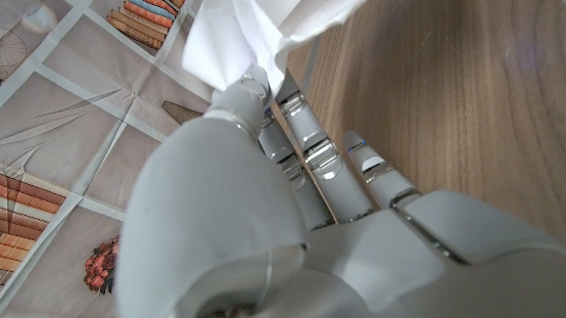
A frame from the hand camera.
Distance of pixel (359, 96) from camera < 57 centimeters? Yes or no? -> yes
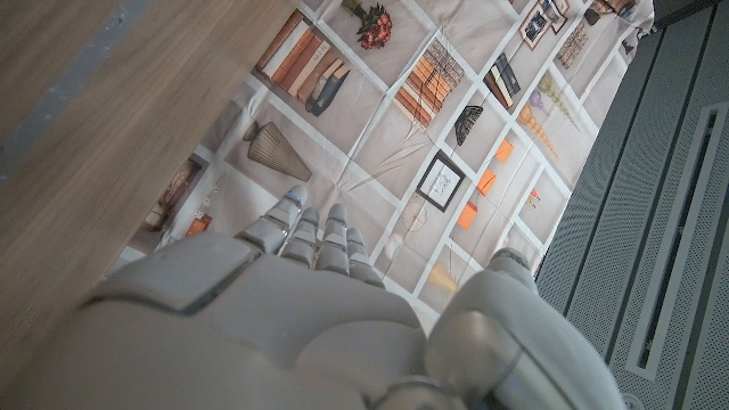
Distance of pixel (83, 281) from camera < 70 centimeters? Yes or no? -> yes
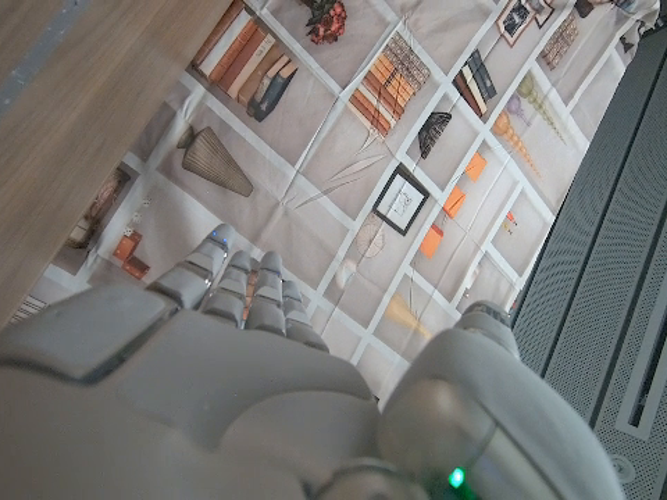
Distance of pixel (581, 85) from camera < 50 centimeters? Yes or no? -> no
